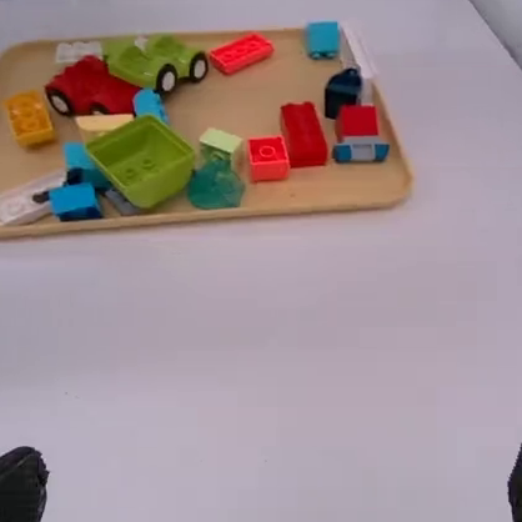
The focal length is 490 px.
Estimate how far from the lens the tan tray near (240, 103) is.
Approximately 481 millimeters.

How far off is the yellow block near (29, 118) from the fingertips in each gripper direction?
222 millimeters to the left, 25 millimeters up and 381 millimeters forward, relative to the hand.

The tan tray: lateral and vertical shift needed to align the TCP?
Shift 41 millimeters to the left and 31 millimeters up.

